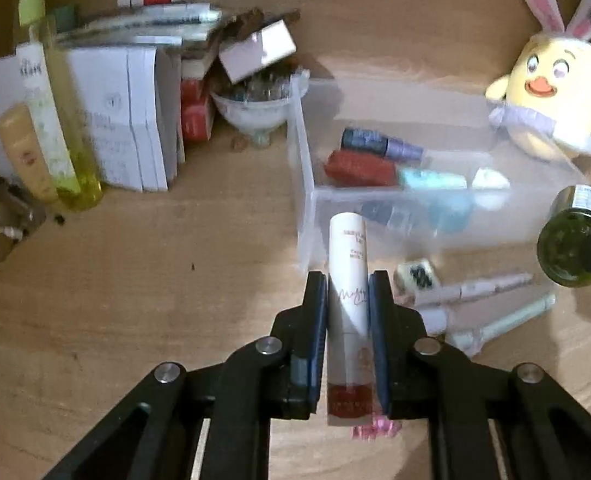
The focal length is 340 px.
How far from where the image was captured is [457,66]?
1.241 ft

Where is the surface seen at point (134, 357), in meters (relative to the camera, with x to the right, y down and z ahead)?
(-0.108, 0.079, 0.193)

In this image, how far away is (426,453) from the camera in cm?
15.7

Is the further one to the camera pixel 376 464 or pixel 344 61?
pixel 344 61

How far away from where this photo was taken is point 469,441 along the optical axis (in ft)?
0.160

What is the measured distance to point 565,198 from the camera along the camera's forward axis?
0.413 feet

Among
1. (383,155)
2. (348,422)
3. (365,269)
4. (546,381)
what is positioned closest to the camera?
(546,381)

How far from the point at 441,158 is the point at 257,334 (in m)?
0.279

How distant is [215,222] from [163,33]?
0.531 feet

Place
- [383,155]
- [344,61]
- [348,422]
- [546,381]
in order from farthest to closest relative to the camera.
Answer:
[344,61] > [383,155] > [348,422] > [546,381]

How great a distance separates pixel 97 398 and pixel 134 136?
0.657 ft

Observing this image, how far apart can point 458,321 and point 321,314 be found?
13.8cm

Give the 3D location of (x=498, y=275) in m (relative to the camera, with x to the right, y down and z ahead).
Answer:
(0.166, 0.034, 0.242)

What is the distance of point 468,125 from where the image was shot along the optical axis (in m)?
0.332

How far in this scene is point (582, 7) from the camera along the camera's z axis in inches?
9.48

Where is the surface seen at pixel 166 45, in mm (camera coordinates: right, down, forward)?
(-105, -143, 212)

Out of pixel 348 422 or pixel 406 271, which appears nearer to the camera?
pixel 348 422

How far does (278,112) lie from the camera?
0.311 metres

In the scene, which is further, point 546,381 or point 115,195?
point 115,195

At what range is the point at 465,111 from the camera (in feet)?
1.035

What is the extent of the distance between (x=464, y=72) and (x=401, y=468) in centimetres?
47.2

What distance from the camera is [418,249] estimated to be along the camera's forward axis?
0.248 metres

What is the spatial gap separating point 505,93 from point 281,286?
41.5 centimetres
